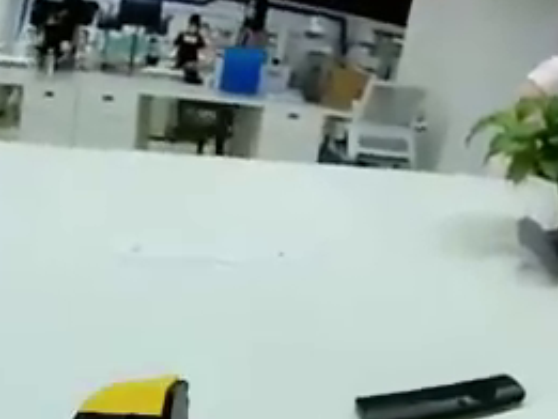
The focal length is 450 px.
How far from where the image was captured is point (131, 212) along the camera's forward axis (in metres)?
0.713

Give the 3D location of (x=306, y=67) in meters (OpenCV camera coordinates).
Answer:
(0.165, -0.985, 3.079)

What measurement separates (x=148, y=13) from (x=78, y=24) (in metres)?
1.512

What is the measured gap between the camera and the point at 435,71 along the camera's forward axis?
2.810 m

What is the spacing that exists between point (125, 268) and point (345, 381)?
0.303 m

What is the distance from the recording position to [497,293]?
21.77 inches

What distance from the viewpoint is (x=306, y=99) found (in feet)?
9.875

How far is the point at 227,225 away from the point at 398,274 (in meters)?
0.278

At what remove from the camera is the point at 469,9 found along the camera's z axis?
97.14 inches

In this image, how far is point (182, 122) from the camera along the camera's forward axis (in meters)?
3.130

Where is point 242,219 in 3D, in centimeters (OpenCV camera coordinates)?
(-6.1, 1.6, 75.3)

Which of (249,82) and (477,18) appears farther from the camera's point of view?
(249,82)

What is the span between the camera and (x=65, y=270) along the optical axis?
0.507 meters

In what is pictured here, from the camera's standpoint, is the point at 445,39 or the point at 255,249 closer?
the point at 255,249

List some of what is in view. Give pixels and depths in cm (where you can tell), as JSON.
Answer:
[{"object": "black remote control", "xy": [441, 405], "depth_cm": 32.9}, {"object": "white desk", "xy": [58, 300]}]

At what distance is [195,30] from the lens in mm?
4343

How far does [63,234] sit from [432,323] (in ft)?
1.659

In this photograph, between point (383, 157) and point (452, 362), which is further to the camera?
point (383, 157)
